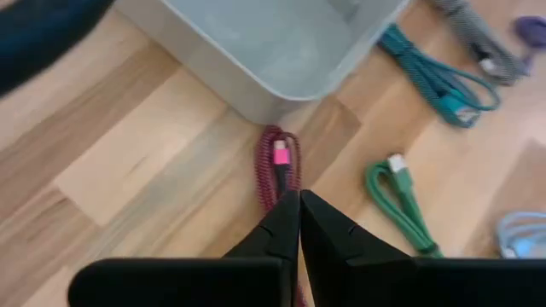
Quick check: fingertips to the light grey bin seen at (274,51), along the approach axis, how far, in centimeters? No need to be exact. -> I'd say 13 cm.
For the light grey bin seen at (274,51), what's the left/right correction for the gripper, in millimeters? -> 11 mm left, more or less.
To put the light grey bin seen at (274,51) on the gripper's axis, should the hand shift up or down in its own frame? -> Move the gripper up.
